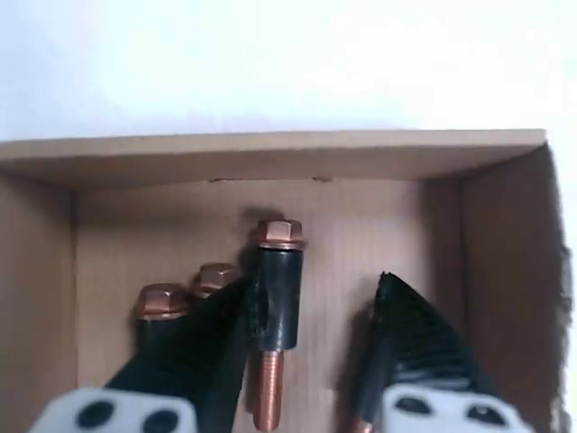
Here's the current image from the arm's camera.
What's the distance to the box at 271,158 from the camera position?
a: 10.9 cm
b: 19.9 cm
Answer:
a: 10.9 cm
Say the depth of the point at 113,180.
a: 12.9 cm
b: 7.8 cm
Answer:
a: 12.9 cm
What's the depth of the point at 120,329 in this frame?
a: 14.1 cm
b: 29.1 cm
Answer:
a: 14.1 cm
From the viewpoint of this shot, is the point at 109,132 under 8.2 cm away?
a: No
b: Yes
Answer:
a: No
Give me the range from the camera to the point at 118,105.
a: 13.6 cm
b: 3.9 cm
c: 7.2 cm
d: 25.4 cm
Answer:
a: 13.6 cm
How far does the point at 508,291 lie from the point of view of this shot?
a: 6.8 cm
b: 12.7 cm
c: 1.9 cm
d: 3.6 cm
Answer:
b: 12.7 cm
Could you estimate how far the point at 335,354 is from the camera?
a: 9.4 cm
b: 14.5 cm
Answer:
b: 14.5 cm
